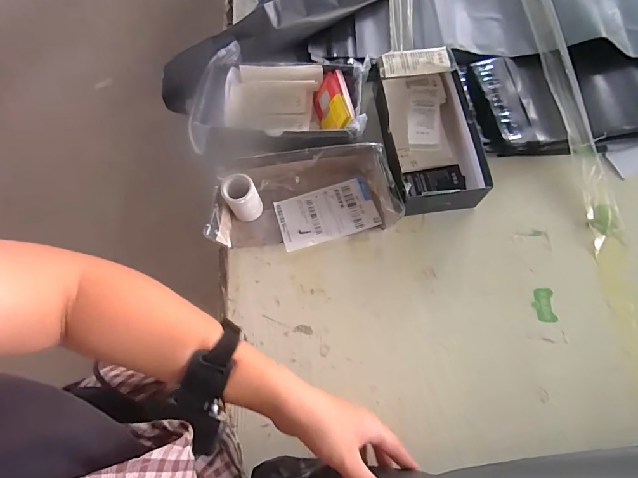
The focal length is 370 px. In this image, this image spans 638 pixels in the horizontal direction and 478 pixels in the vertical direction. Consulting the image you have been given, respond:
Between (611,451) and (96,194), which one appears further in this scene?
(96,194)

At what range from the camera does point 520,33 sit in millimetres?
554

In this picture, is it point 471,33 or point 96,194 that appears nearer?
point 471,33

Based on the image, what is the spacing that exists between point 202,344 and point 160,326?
0.039 metres

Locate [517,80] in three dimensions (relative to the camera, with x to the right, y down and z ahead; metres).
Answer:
(0.290, -0.231, 0.532)

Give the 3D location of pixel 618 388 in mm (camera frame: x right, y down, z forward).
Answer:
(332, 167, 406)

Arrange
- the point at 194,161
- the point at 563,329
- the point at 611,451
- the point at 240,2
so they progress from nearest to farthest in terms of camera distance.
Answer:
the point at 611,451
the point at 563,329
the point at 240,2
the point at 194,161

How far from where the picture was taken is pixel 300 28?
0.567m

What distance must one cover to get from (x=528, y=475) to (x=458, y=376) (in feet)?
0.357

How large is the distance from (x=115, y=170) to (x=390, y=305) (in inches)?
75.25

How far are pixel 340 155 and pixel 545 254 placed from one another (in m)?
0.290

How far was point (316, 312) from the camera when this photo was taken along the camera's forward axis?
0.458 metres

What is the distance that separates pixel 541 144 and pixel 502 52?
16.5cm

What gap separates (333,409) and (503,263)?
0.922 ft

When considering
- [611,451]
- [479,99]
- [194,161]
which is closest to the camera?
[611,451]

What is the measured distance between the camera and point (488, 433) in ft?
1.294

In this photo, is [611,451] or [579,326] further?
[579,326]

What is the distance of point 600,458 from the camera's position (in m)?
0.347

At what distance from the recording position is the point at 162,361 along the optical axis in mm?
308

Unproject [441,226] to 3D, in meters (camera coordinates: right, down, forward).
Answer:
(0.163, -0.016, 0.484)

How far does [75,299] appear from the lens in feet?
0.936

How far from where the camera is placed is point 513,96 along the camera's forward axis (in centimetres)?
52.1

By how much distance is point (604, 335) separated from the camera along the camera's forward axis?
42.9 centimetres
